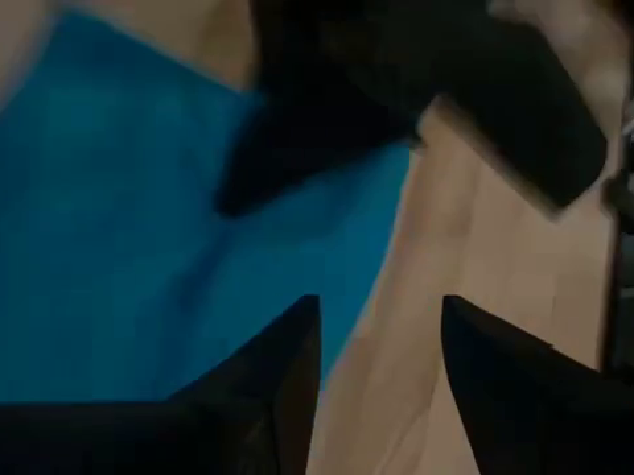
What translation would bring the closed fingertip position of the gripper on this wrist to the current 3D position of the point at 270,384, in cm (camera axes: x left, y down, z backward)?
(2.5, 0.1, 4.5)

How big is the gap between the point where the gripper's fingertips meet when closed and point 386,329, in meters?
0.130

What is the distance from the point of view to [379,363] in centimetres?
22.9

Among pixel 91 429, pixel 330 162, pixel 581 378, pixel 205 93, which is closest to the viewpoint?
pixel 91 429

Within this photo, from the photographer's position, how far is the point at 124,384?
0.177 m

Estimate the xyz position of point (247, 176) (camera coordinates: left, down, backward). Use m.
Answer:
(0.026, -0.023, -0.165)

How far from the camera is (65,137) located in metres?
0.178

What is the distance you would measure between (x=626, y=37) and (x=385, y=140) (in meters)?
0.379

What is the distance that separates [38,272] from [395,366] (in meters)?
0.172

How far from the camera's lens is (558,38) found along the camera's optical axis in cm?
32.8

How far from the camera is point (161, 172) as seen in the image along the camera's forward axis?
0.193 metres

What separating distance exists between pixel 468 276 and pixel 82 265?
8.18 inches

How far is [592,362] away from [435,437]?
16.0cm

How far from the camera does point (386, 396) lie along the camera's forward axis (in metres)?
0.229

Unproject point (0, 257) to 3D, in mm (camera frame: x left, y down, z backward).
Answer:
(116, 8, -165)

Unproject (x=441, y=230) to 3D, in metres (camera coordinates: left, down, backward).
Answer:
(-0.077, -0.004, -0.257)

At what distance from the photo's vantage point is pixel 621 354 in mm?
324

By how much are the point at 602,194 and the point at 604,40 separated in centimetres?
14.2

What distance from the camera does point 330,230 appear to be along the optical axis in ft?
0.737

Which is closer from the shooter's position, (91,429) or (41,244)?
(91,429)

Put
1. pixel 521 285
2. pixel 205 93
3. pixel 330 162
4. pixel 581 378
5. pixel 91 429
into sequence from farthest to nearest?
pixel 521 285, pixel 205 93, pixel 330 162, pixel 581 378, pixel 91 429

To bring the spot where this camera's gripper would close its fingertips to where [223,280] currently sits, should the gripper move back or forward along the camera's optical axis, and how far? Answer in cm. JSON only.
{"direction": "forward", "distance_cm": 9.1}

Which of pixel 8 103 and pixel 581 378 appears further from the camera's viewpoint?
pixel 8 103

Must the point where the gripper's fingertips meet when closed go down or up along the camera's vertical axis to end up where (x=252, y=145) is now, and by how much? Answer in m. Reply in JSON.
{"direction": "up", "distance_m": 0.054}

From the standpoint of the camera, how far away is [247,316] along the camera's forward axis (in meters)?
0.202

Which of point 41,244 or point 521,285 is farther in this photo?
point 521,285

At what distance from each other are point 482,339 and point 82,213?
16.3cm
